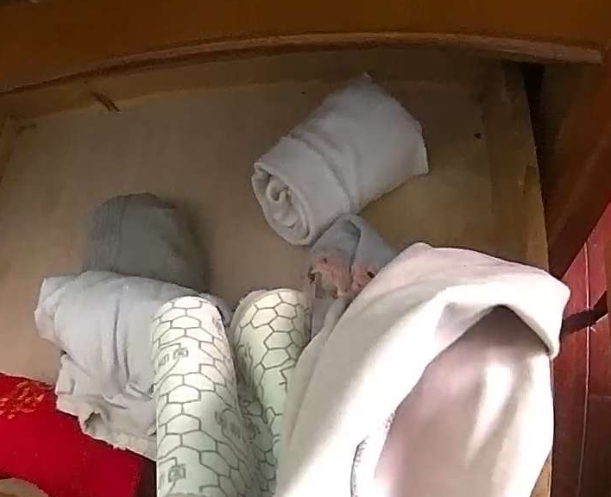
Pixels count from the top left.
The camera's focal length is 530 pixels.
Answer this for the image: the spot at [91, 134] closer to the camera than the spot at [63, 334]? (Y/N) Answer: N
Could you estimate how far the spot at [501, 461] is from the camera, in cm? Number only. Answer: 6.7
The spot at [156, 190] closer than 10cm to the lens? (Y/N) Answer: N
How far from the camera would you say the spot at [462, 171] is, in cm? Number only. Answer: 29.5
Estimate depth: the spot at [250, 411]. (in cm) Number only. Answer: 9.2
